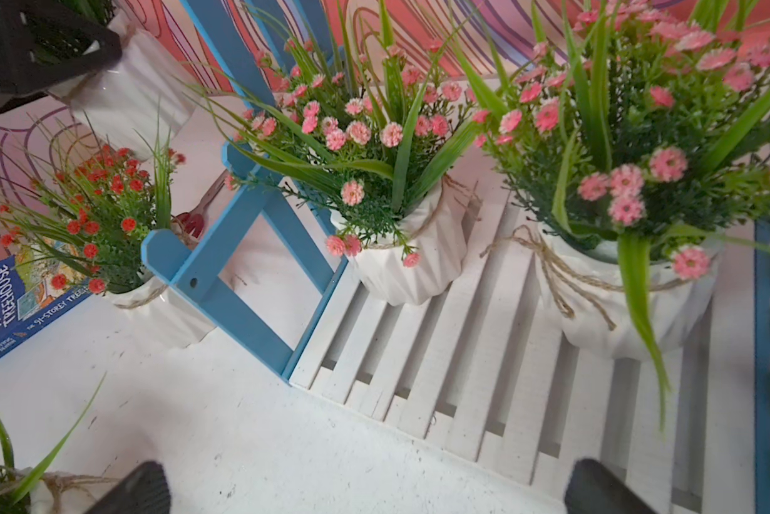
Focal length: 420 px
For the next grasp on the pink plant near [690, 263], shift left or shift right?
Right.

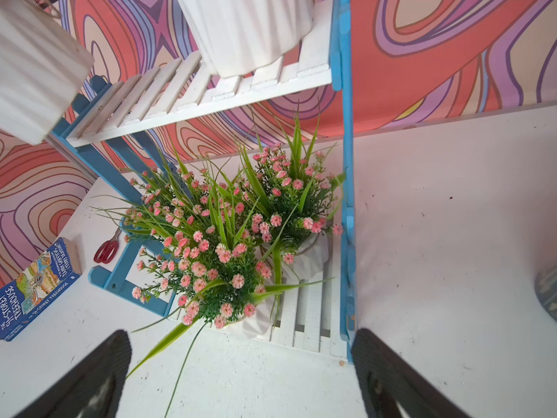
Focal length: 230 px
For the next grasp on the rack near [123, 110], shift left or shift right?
Left.

